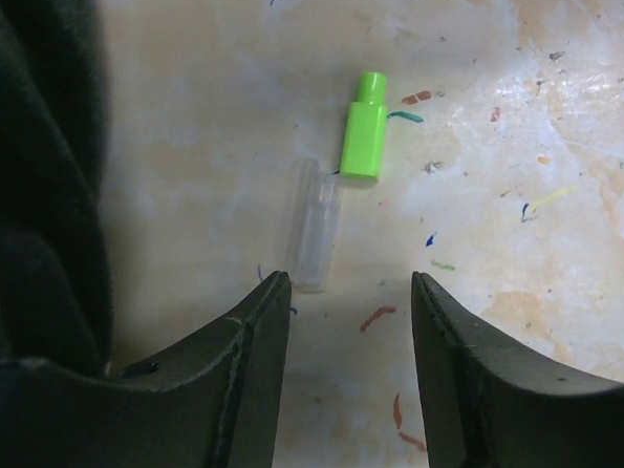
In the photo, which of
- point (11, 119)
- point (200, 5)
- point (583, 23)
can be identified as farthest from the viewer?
point (200, 5)

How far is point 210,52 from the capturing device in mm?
168

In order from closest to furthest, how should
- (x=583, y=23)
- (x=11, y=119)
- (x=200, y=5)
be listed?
(x=11, y=119) → (x=583, y=23) → (x=200, y=5)

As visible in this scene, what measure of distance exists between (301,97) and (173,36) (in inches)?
2.11

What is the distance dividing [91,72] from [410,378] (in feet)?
0.516

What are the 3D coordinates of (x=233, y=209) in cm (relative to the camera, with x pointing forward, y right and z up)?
(16.8, -2.8, 0.9)

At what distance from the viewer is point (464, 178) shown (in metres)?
0.153

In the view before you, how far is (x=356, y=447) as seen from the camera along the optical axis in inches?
6.39

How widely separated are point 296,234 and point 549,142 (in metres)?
0.093

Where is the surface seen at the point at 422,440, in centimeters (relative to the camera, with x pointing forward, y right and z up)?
(15.8, 3.9, -7.3)

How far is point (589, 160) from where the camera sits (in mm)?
145

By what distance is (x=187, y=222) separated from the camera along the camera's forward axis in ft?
0.561

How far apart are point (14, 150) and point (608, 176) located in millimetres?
174

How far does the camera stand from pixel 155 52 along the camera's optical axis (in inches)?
6.75

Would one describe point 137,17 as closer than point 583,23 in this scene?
No

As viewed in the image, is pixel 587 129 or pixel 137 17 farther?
pixel 137 17

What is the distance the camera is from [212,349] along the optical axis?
0.285ft

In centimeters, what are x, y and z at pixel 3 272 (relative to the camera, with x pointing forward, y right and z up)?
(10.5, -6.8, -0.8)

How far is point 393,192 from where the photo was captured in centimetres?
15.7

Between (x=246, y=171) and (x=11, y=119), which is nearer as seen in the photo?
(x=11, y=119)

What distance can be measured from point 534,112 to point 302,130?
81mm

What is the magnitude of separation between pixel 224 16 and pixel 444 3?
79 millimetres

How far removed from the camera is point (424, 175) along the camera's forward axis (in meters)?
0.155
